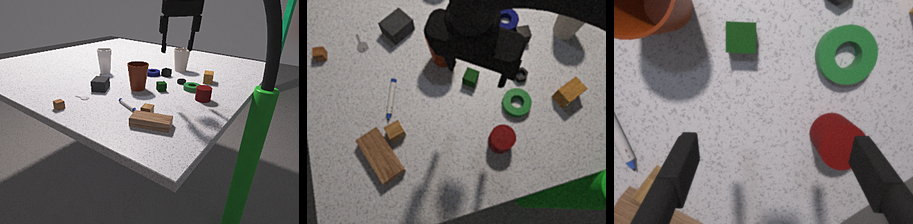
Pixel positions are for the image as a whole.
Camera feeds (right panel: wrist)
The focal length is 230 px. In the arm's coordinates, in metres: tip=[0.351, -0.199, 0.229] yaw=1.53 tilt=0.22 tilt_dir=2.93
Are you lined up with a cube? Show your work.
Cube: at (740, 37)
Spot straight below the gripper: (760, 90)
Gap right in the picture ~ -0.026 m
Gap up in the picture ~ 0.064 m
Picture right, in the arm's axes = (cos(yaw), sin(yaw)) = (cos(1.53), sin(1.53)) = (0.041, 0.999)
Picture up, in the arm's axes = (-sin(yaw), cos(yaw)) = (-0.999, 0.041)
Move = gap right * picture right + gap up * picture up = -0.026 * (0.041, 0.999) + 0.064 * (-0.999, 0.041) = (-0.065, -0.023) m
Goal = tip + move = (0.351, -0.199) + (-0.065, -0.023) = (0.286, -0.222) m
Distance to move = sqrt((-0.065)**2 + (-0.023)**2) = 0.069 m
Lined up (within 0.02 m)? 0.069 >= 0.02, so no
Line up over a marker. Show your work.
Marker: at (614, 130)
Spot straight below the gripper: (760, 90)
Gap right in the picture ~ -0.179 m
Gap up in the picture ~ -0.049 m
Picture right, in the arm's axes = (cos(yaw), sin(yaw)) = (cos(1.53), sin(1.53)) = (0.041, 0.999)
Picture up, in the arm's axes = (-sin(yaw), cos(yaw)) = (-0.999, 0.041)
Move = gap right * picture right + gap up * picture up = -0.179 * (0.041, 0.999) + (-0.049) * (-0.999, 0.041) = (0.042, -0.181) m
Goal = tip + move = (0.351, -0.199) + (0.042, -0.181) = (0.393, -0.380) m
Distance to move = sqrt(0.042**2 + (-0.181)**2) = 0.186 m
Lined up already (within 0.02 m)? 0.186 >= 0.02, so no
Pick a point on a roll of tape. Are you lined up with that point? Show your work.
Roll of tape: at (860, 60)
Spot straight below the gripper: (760, 90)
Gap right in the picture ~ 0.113 m
Gap up in the picture ~ 0.042 m
Picture right, in the arm's axes = (cos(yaw), sin(yaw)) = (cos(1.53), sin(1.53)) = (0.041, 0.999)
Picture up, in the arm's axes = (-sin(yaw), cos(yaw)) = (-0.999, 0.041)
Move = gap right * picture right + gap up * picture up = 0.113 * (0.041, 0.999) + 0.042 * (-0.999, 0.041) = (-0.037, 0.115) m
Goal = tip + move = (0.351, -0.199) + (-0.037, 0.115) = (0.314, -0.084) m
Distance to move = sqrt((-0.037)**2 + 0.115**2) = 0.121 m
Lined up (within 0.02 m)? 0.121 >= 0.02, so no
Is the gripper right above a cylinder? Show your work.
Cylinder: at (834, 139)
Spot straight below the gripper: (760, 90)
Gap right in the picture ~ 0.081 m
Gap up in the picture ~ -0.044 m
Picture right, in the arm's axes = (cos(yaw), sin(yaw)) = (cos(1.53), sin(1.53)) = (0.041, 0.999)
Picture up, in the arm's axes = (-sin(yaw), cos(yaw)) = (-0.999, 0.041)
Move = gap right * picture right + gap up * picture up = 0.081 * (0.041, 0.999) + (-0.044) * (-0.999, 0.041) = (0.047, 0.079) m
Goal = tip + move = (0.351, -0.199) + (0.047, 0.079) = (0.398, -0.120) m
Distance to move = sqrt(0.047**2 + 0.079**2) = 0.092 m
Lined up (within 0.02 m)? 0.092 >= 0.02, so no
